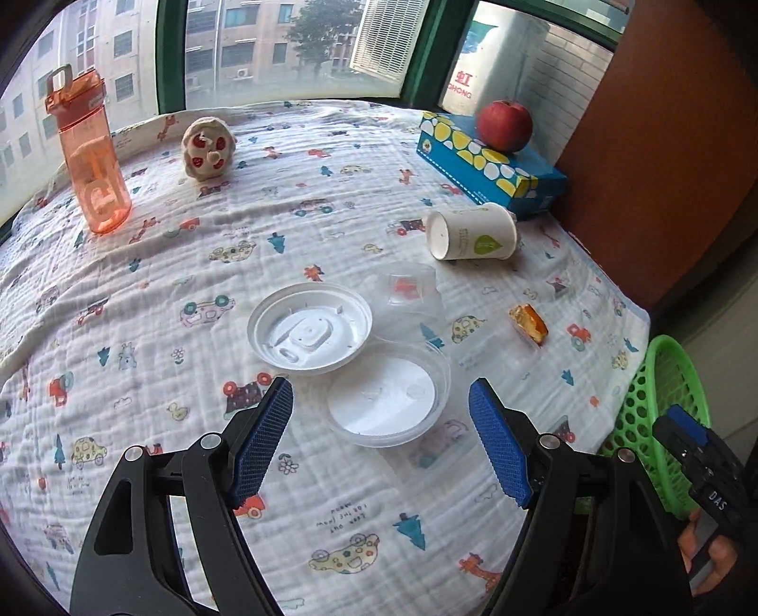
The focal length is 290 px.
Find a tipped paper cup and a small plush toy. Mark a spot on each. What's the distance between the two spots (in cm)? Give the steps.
Tipped paper cup: pixel (471, 234), depth ≈ 28.3 cm
Small plush toy: pixel (208, 147), depth ≈ 28.3 cm
Offset across the image ≈ 33.6 cm
Depth offset = 28.3 - 28.3 = 0.0 cm
Total distance = √(offset across the image² + depth offset²) = √(33.6² + 0.0²) = 33.6 cm
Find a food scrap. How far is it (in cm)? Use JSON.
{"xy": [528, 322], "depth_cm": 27.0}
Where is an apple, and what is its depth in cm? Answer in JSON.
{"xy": [503, 125], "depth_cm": 32.7}
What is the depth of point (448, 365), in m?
0.243
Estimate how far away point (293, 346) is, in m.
0.213
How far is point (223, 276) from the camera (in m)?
0.247
